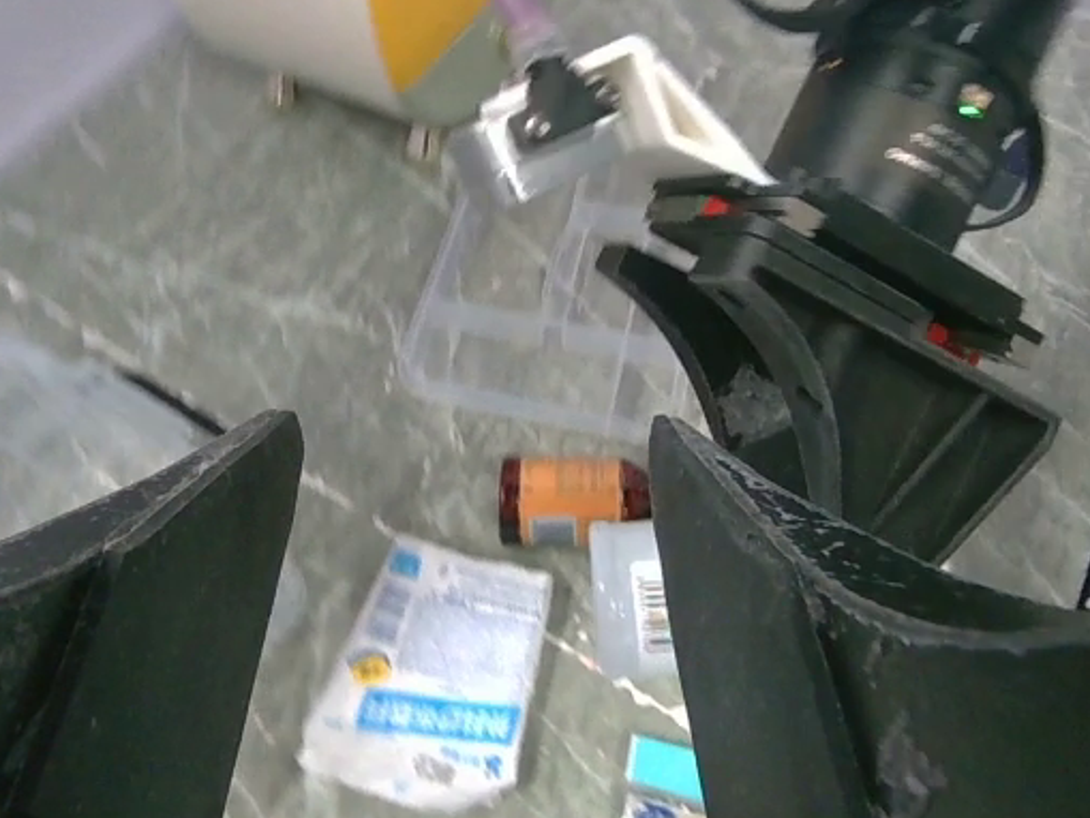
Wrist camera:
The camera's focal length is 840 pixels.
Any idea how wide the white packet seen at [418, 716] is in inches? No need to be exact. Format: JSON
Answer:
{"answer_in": 3}
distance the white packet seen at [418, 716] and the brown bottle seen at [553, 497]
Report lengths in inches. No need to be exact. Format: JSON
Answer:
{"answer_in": 5}
